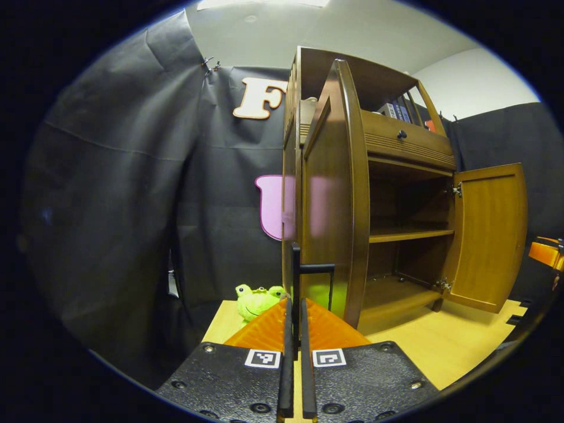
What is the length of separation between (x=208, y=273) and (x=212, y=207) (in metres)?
0.30

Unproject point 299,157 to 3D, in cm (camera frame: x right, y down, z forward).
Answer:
(3.6, -12.9, 37.6)

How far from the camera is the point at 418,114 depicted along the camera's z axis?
547mm

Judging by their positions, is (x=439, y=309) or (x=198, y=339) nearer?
(x=439, y=309)

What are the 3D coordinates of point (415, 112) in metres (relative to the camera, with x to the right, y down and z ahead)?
(0.574, -0.504, 0.557)

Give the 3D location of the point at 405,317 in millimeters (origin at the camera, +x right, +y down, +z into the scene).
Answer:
(435, 435, 460)

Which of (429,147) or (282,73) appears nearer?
(429,147)

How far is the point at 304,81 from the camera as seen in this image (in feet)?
2.11

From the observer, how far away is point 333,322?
0.09m

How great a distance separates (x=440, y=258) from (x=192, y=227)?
90.6cm

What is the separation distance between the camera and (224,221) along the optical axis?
716 millimetres

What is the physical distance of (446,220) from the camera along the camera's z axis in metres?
0.46

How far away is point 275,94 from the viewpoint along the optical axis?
2.512ft

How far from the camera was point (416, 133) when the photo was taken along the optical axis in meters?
0.41

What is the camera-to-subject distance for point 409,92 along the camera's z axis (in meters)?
0.56

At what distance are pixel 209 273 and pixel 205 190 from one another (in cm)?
36.9

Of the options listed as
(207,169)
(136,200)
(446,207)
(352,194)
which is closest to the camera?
(352,194)

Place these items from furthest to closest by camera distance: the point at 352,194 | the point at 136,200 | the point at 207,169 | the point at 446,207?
the point at 207,169 > the point at 446,207 > the point at 136,200 > the point at 352,194

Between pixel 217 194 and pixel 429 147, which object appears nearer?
pixel 429 147

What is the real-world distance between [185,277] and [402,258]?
3.002 feet

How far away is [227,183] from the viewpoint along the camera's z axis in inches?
28.30

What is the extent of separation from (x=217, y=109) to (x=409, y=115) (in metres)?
0.88

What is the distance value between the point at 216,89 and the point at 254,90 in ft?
0.63
